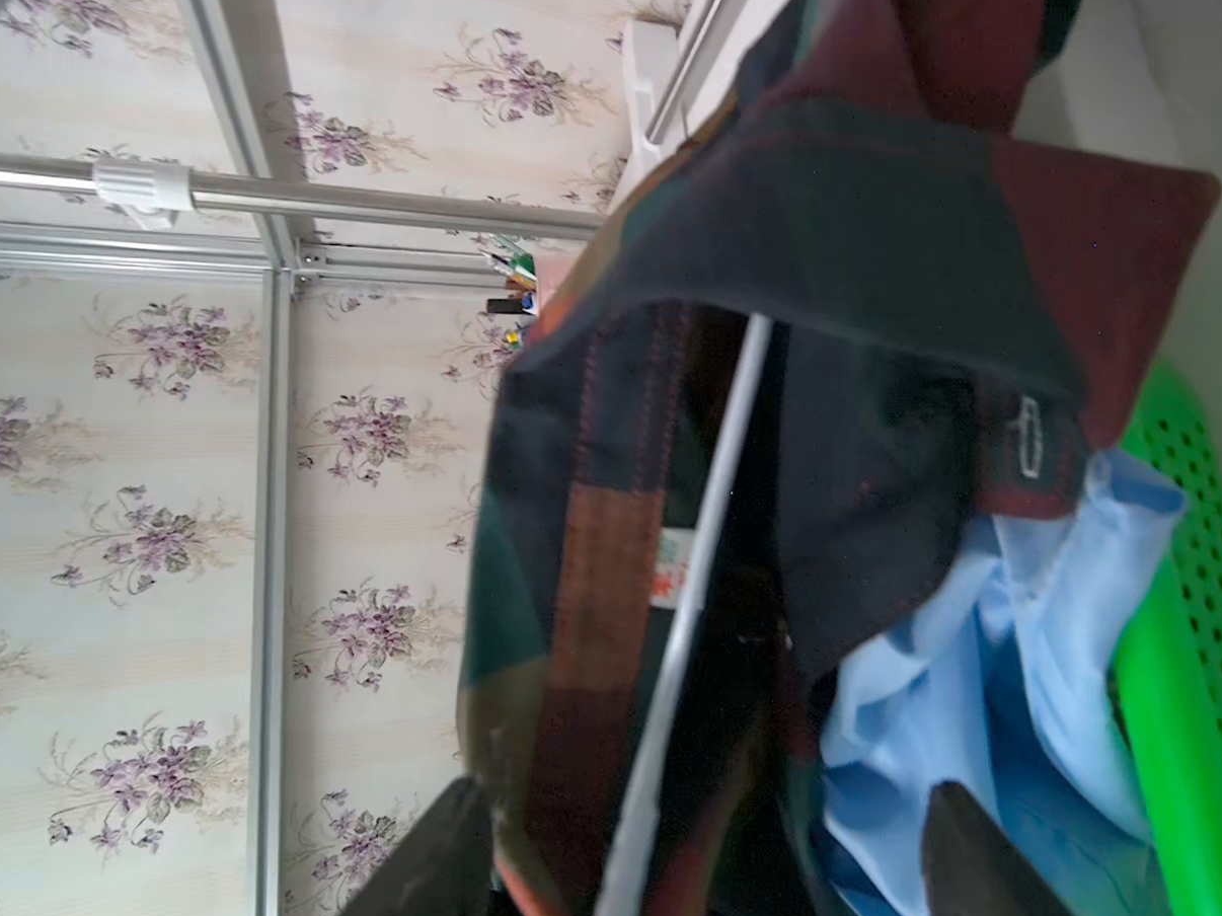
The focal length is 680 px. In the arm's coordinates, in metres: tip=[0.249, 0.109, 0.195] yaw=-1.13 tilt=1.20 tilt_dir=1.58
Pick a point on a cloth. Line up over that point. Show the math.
Cloth: pixel (972, 698)
Going straight down, the gripper lands at: (1160, 699)
Offset right in the picture ≈ -0.047 m
Offset up in the picture ≈ -0.019 m
Picture right, in the arm's axes = (cos(yaw), sin(yaw)) = (cos(-1.13), sin(-1.13)) = (0.427, -0.904)
Picture up, in the arm's axes = (-sin(yaw), cos(yaw)) = (0.904, 0.427)
Move = offset right × picture right + offset up × picture up = -0.047 × (0.427, -0.904) + (-0.019) × (0.904, 0.427) = (-0.037, 0.034) m
Goal = tip + move = (0.249, 0.109) + (-0.037, 0.034) = (0.212, 0.143) m
Distance to move = √((-0.037)² + 0.034²) = 0.050 m
Already lined up (within 0.02 m)? 0.050 ≥ 0.02, so no
